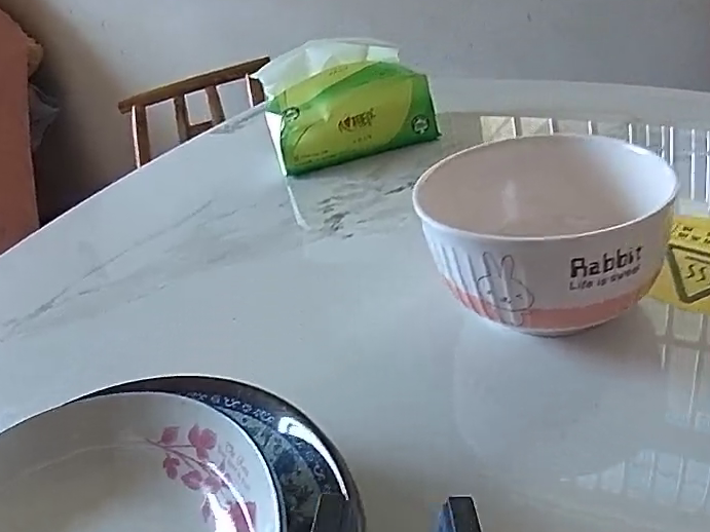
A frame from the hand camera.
Quick one: depth of the bowl at <547, 200>?
(a) 16 centimetres
(b) 30 centimetres
b

How far does the camera sit from the green tissue pack?
(a) 29 centimetres
(b) 46 centimetres
(c) 73 centimetres
b

Do you know how wide the bowl at <547, 200> is?
(a) 9 centimetres
(b) 91 centimetres
(c) 43 centimetres
(d) 20 centimetres
a

